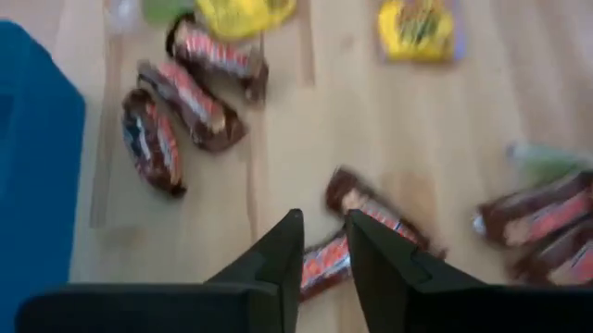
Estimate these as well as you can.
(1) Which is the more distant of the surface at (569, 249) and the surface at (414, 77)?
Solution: the surface at (414, 77)
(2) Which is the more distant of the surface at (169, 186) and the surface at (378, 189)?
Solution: the surface at (378, 189)
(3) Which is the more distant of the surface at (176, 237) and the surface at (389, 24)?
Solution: the surface at (389, 24)
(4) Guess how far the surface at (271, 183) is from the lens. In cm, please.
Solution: roughly 23.2 cm
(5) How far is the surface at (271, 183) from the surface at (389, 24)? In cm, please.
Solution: roughly 17.3 cm
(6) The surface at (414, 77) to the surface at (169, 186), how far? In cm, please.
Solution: roughly 22.0 cm
